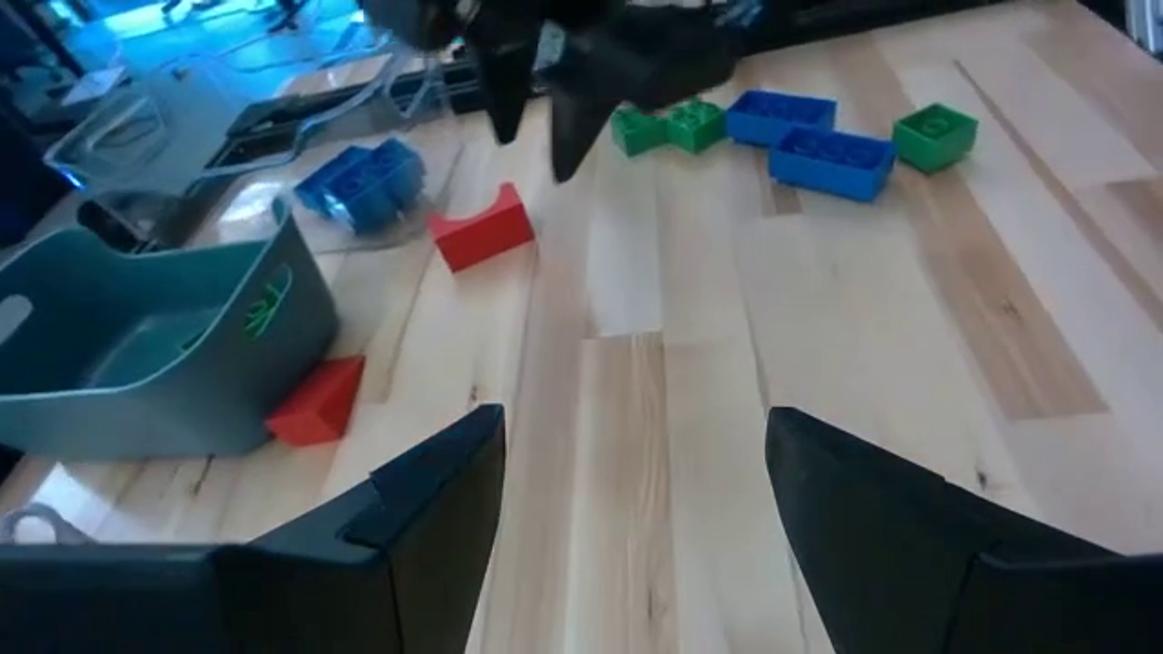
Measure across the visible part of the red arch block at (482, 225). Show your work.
True size ≈ 6.0 cm
Edge pixels: (437, 246), (523, 208)
Size in pixels = sqrt((523 - 437)^2 + (246 - 208)^2) = 94 px
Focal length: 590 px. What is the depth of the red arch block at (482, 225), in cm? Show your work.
Distance = focal length * true size / size in pixels = 590 * 6.0 / 94 = 37.7 cm
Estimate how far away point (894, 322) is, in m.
0.282
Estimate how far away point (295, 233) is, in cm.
33.8
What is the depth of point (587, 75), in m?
0.226
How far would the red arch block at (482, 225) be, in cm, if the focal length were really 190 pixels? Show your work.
Distance = focal length * true size / size in pixels = 190 * 6.0 / 94 = 12.1 cm
